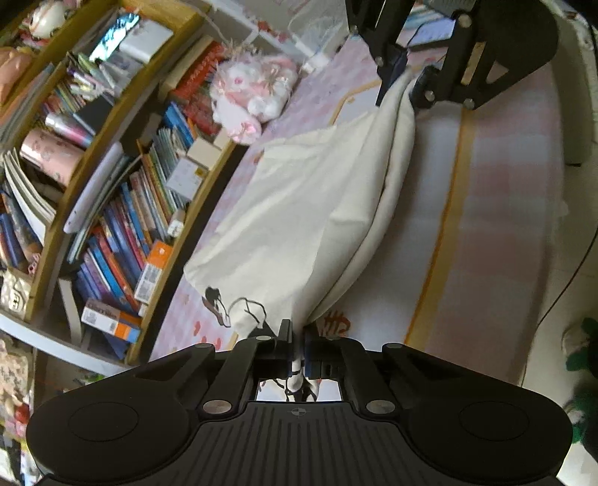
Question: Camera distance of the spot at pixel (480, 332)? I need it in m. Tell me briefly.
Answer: Looks like 0.12 m.

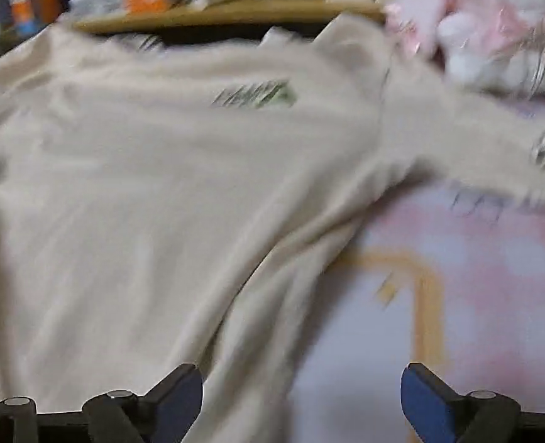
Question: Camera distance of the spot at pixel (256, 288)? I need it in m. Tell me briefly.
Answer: Looks like 0.25 m.

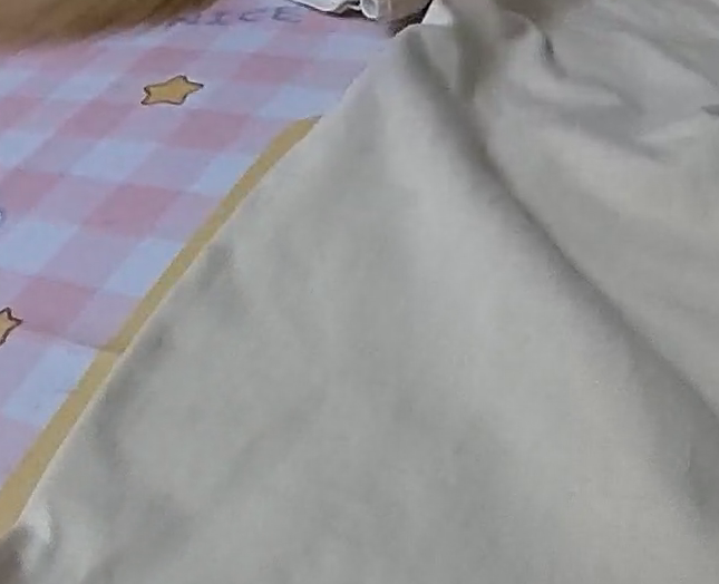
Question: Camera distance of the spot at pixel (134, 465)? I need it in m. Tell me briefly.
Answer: Looks like 0.18 m.

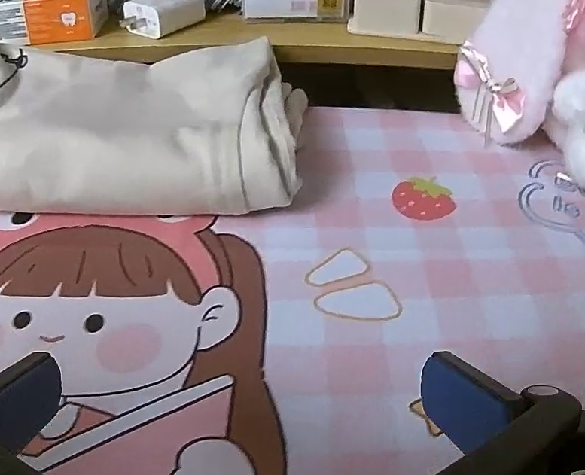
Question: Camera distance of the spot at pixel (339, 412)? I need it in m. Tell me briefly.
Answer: Looks like 0.21 m.

